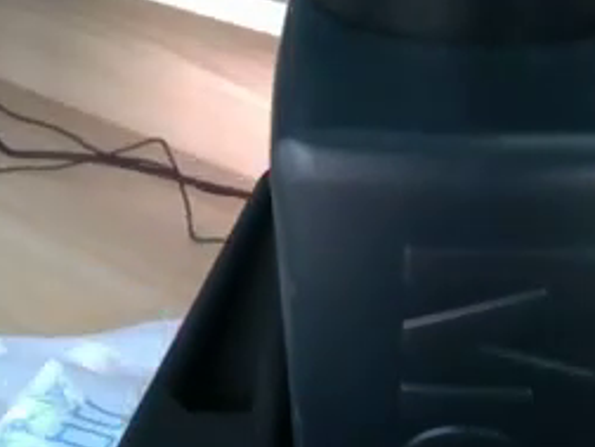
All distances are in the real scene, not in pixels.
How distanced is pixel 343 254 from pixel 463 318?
0.011 metres

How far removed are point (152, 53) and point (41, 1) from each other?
0.144m

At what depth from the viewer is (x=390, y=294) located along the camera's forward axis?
6.2 centimetres

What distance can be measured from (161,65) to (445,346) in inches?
24.87

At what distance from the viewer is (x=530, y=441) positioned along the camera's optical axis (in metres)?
0.069

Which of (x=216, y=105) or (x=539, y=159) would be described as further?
(x=216, y=105)

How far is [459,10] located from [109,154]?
2.019ft

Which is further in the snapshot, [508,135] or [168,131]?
[168,131]

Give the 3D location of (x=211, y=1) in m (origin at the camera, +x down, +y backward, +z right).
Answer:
(-0.142, -0.501, -0.053)

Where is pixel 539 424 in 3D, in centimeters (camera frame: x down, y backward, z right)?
(1.8, -6.8, 2.2)

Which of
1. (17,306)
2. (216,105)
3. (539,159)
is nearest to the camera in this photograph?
(539,159)

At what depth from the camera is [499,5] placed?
6.2cm

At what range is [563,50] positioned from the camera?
6.4 cm

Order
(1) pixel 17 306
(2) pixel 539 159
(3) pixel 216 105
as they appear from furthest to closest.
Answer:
(3) pixel 216 105, (1) pixel 17 306, (2) pixel 539 159

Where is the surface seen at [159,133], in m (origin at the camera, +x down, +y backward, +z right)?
(-0.079, -0.702, -0.119)

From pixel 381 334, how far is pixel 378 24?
0.027 meters

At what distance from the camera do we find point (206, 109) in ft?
2.148

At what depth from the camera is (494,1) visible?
0.204 feet

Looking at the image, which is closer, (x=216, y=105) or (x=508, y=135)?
(x=508, y=135)

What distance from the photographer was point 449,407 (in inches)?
2.69

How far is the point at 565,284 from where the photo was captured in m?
0.060

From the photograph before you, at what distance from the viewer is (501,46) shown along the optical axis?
0.064m
